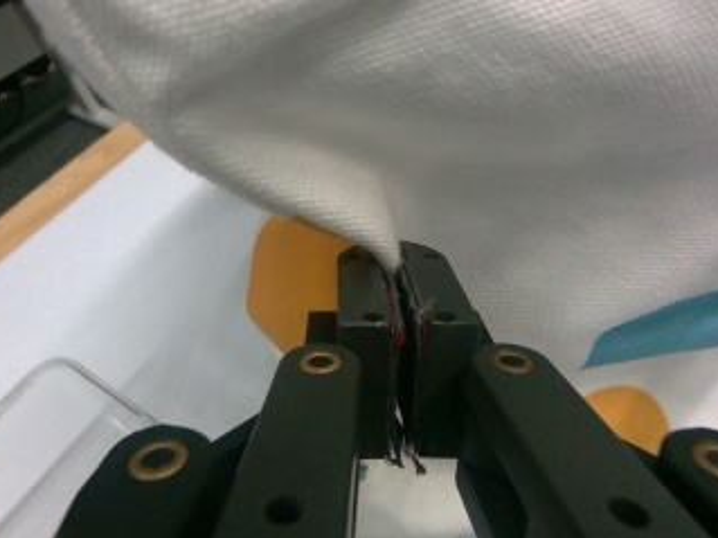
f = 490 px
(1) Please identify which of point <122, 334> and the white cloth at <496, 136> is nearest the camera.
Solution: The white cloth at <496, 136>
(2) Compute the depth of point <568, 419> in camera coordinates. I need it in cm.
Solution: 6.2 centimetres
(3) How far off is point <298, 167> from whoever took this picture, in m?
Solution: 0.092 metres
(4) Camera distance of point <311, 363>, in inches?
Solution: 2.9 inches
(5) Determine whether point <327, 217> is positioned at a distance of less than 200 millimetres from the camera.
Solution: Yes
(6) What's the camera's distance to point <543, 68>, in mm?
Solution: 102 millimetres
